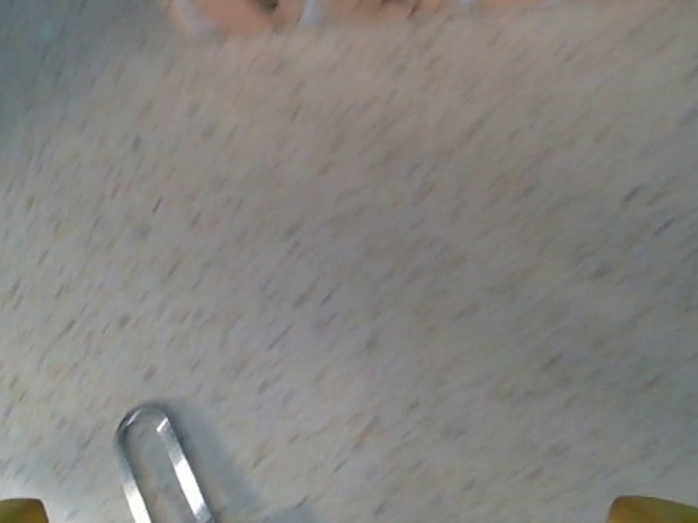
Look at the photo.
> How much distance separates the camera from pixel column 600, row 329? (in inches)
9.1 inches
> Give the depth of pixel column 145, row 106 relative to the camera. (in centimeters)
26.8 centimeters
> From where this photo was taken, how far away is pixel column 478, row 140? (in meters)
0.251 meters
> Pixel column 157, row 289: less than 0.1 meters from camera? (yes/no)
no
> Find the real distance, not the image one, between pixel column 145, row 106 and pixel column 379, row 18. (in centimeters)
10.3 centimeters
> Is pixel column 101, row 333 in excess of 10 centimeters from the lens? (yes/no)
yes
